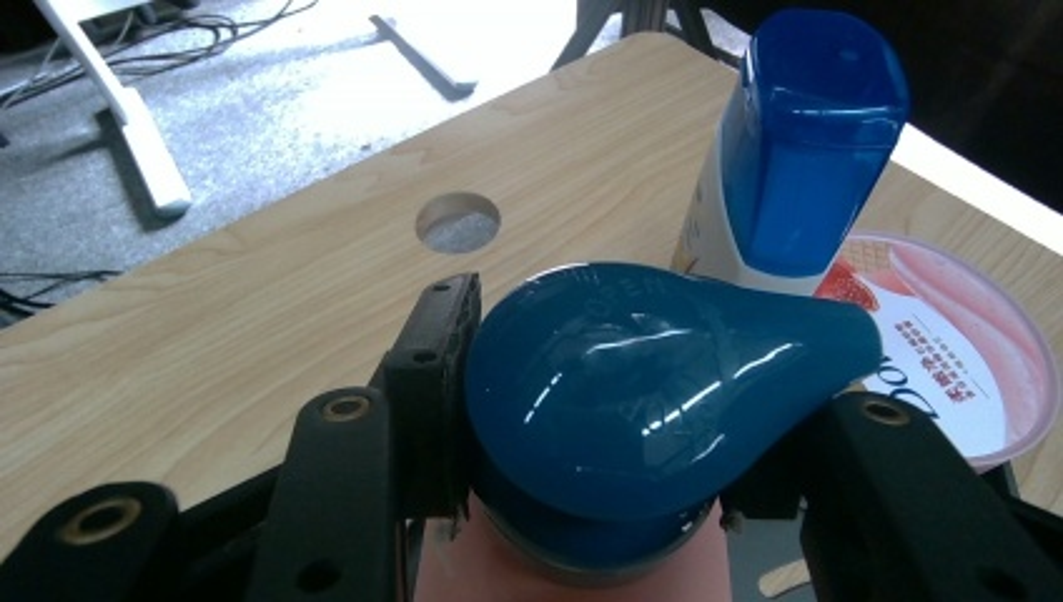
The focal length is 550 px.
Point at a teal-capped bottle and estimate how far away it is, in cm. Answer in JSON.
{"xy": [650, 390], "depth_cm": 7.2}
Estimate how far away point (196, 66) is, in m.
1.494
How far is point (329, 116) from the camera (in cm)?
135.1
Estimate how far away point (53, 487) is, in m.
0.233
